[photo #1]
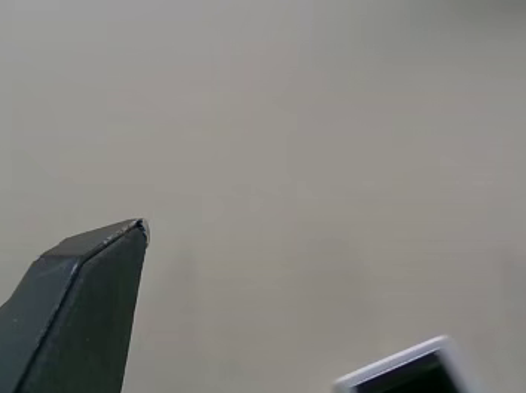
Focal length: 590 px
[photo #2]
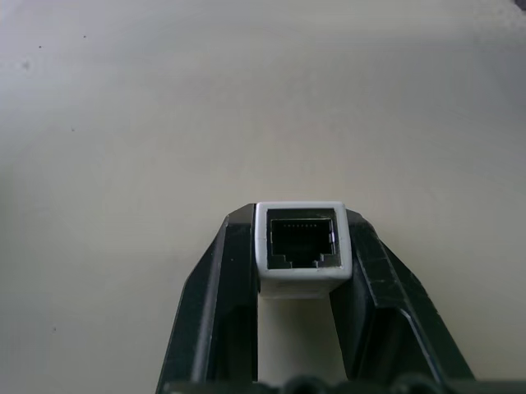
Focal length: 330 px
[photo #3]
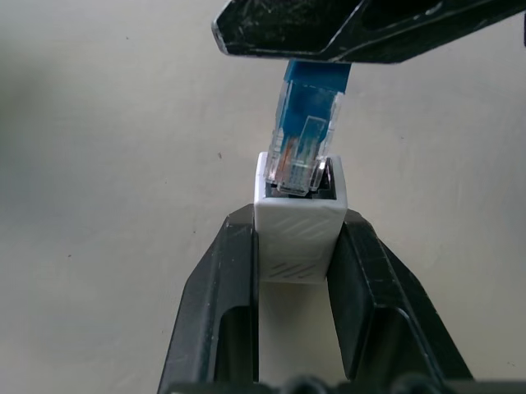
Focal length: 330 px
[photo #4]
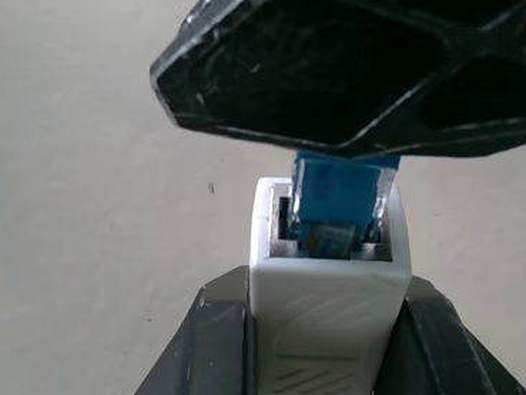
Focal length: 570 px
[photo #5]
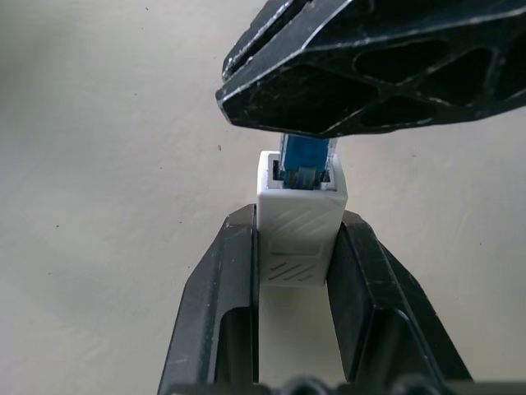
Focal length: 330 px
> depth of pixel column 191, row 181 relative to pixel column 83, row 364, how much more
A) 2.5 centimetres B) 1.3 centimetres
A)
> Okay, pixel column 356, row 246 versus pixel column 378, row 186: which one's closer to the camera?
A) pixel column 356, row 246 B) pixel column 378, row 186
A)
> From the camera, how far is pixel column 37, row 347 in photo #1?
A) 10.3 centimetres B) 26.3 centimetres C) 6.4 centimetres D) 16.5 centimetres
C)
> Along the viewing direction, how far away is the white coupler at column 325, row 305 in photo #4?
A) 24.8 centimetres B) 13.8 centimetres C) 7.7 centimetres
C)
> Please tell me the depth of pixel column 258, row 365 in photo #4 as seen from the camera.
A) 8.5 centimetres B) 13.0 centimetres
A)
